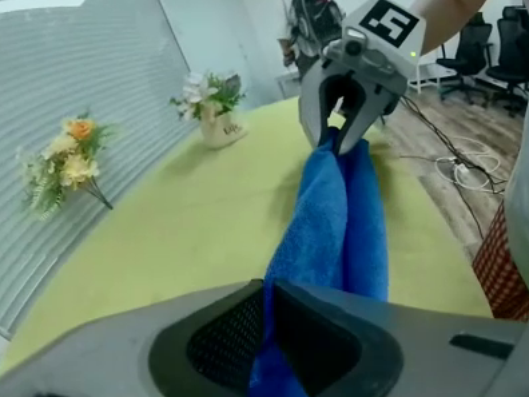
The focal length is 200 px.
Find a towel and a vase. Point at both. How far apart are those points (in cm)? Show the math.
Towel: pixel (333, 242), depth ≈ 13.6 cm
Vase: pixel (221, 130), depth ≈ 47.8 cm
Difference across the image ≈ 22.3 cm
Depth difference = 47.8 − 13.6 = 34.2 cm
Straight-line distance = √(difference across the image² + depth difference²) = √(22.3² + 34.2²) = 40.8 cm
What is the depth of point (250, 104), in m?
1.64
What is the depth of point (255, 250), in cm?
19.6
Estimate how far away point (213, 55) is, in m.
1.12
